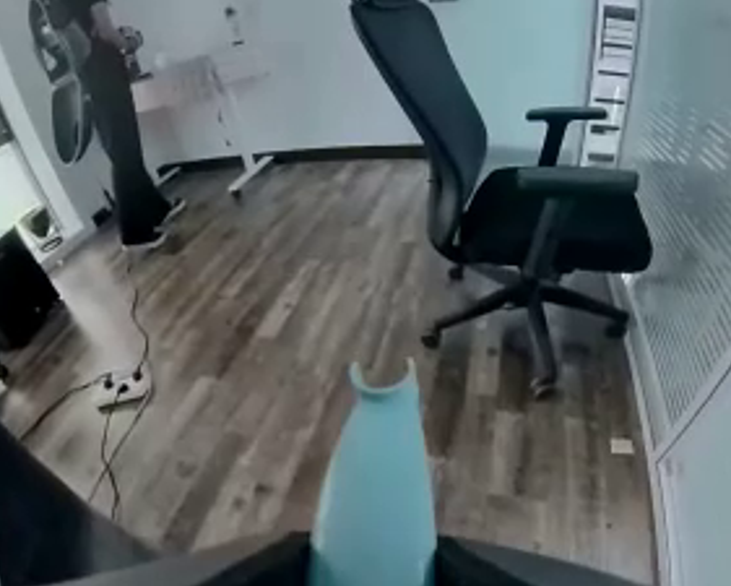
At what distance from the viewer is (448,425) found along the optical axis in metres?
1.045

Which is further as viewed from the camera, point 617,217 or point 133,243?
point 133,243

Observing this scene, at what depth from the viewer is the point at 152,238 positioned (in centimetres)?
232.6

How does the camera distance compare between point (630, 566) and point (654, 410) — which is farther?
point (654, 410)

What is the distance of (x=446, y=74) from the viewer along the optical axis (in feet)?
3.387

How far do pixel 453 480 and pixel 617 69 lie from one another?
2.729m

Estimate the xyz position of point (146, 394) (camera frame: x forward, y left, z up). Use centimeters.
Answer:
(130.1, 81.0, -35.6)

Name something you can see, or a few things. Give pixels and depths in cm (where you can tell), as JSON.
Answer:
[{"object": "black office chair", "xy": [513, 204], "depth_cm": 107.5}, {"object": "person", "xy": [102, 87]}]

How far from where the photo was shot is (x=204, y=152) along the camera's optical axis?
314.8 cm

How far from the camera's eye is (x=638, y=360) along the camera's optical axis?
1060mm

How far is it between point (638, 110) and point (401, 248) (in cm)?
113.9

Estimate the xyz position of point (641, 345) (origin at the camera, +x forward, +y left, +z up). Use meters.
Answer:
(1.079, -0.883, -0.145)

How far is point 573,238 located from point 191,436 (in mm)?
1240

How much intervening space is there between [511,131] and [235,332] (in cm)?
212.8

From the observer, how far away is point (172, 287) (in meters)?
1.856

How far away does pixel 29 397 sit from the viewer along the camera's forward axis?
137.3cm

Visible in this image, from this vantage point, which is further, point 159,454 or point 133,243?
point 133,243

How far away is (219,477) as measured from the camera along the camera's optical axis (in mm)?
1010
